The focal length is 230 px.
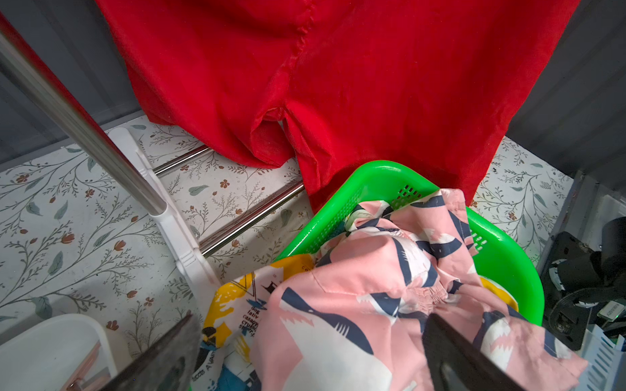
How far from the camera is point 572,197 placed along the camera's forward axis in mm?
479

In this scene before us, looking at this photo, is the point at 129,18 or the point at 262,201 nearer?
the point at 129,18

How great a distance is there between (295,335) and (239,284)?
8.4 cm

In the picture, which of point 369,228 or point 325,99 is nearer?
point 369,228

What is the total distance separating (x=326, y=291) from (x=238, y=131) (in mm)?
274

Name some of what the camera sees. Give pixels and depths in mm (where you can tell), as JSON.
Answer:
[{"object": "pink clothespin", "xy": [82, 373], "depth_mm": 247}, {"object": "white tub", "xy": [40, 344]}]

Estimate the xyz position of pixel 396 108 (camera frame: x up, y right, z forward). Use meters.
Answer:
(0.112, 0.115, 0.315)

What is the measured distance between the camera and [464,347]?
0.074 meters

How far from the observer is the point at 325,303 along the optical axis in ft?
0.545

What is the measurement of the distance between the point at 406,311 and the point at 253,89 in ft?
1.009

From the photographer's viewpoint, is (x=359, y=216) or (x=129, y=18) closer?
(x=129, y=18)

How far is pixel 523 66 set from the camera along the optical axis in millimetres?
220

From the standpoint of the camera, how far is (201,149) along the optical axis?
41.8 centimetres

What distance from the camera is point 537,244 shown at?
0.414 metres

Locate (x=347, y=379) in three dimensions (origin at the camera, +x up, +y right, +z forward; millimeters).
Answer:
(-95, 19, 125)

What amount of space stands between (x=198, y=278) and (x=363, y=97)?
305 mm

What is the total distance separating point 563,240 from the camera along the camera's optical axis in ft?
1.347

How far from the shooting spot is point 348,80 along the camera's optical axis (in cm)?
29.3
